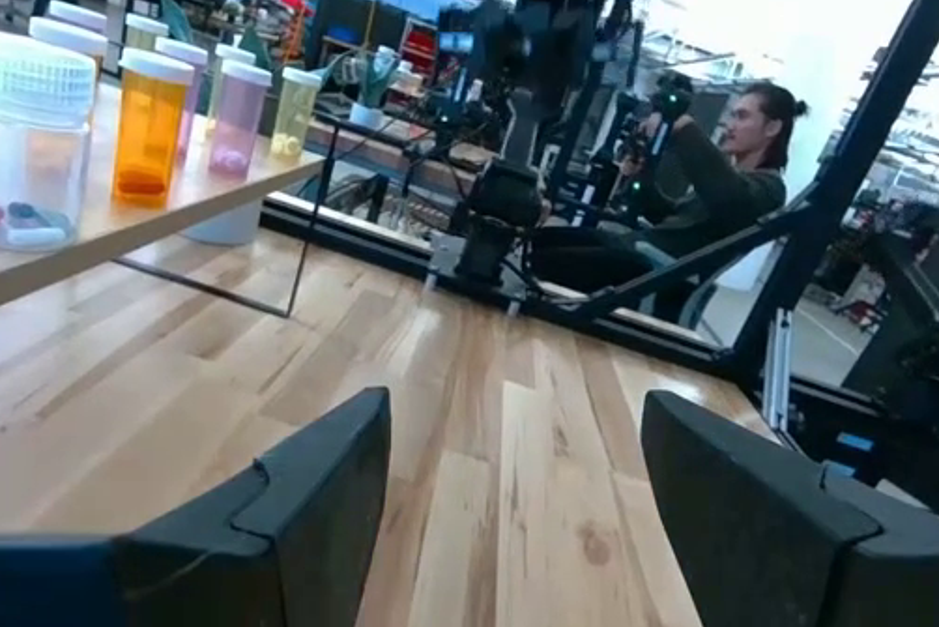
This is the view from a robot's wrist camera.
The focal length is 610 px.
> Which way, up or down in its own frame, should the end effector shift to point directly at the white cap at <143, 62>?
In the gripper's own frame, pointing straight at the white cap at <143, 62> requires the gripper to move up.
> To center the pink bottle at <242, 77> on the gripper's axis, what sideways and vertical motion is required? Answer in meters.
It's 0.143 m to the left and 0.065 m up in the gripper's frame.
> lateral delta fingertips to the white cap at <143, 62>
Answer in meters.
Approximately 0.142 m to the left.
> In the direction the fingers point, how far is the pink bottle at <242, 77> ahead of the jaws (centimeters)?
27.1 cm in the pointing direction.
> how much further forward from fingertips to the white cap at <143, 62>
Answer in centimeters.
The white cap at <143, 62>: 16.1 cm.
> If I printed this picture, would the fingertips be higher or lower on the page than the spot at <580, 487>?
In the picture, the fingertips appear higher than the spot at <580, 487>.
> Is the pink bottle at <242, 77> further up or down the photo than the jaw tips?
The pink bottle at <242, 77> is further up in the photo.
